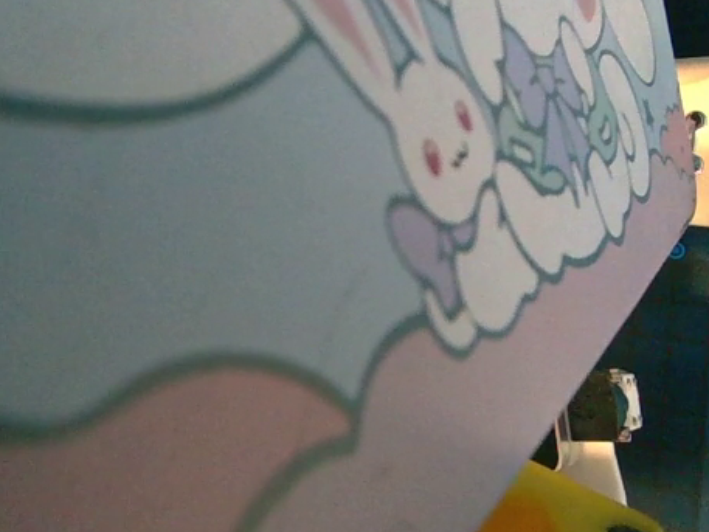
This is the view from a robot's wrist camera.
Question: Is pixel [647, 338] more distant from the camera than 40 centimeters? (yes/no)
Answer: Yes

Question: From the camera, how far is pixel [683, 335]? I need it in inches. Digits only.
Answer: 23.7

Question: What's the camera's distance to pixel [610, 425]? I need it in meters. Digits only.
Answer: 0.201

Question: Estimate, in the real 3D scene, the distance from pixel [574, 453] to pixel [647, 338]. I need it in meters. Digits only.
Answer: 0.472

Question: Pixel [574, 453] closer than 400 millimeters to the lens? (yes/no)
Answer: Yes

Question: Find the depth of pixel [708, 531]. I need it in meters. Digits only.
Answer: 0.570

